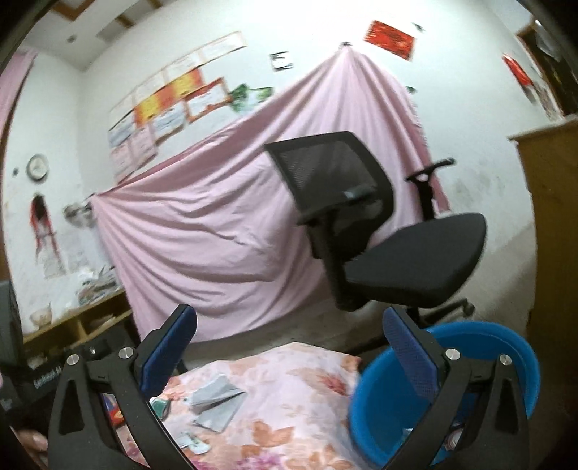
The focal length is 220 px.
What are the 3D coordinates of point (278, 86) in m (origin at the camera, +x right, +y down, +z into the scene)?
(-0.044, -0.851, 1.005)

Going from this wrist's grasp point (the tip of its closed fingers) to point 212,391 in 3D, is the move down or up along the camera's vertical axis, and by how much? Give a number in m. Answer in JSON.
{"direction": "down", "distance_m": 0.183}

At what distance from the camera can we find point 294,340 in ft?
3.888

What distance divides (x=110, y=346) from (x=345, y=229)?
159.8 centimetres

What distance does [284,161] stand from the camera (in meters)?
0.709

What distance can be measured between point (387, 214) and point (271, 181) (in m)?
0.557

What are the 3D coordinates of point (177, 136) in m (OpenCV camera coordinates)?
(-0.634, -0.610, 1.079)

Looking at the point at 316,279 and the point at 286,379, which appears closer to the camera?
the point at 286,379

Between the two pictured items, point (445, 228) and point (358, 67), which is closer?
point (445, 228)

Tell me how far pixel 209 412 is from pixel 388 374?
281mm

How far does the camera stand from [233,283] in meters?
1.085

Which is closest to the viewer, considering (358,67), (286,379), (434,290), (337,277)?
(286,379)

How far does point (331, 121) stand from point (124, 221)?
1299 mm

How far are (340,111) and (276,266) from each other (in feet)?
2.778

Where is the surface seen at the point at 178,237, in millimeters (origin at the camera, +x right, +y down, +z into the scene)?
(-574, -21, 1080)

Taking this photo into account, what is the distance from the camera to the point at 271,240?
1045mm

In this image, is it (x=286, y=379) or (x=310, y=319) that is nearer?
(x=286, y=379)

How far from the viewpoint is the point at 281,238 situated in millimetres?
1043

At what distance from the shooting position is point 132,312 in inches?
40.50

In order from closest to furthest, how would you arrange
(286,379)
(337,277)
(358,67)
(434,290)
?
1. (286,379)
2. (434,290)
3. (337,277)
4. (358,67)

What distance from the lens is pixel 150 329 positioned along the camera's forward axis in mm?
1057

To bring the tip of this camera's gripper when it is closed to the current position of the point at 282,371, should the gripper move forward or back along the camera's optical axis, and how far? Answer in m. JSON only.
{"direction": "forward", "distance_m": 0.166}

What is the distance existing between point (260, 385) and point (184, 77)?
159.6cm

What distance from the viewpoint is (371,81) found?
0.892 m

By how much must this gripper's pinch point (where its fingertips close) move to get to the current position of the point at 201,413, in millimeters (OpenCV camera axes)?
(-130, 222, 111)

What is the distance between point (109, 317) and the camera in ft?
2.942

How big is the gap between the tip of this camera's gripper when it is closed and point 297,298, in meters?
0.968
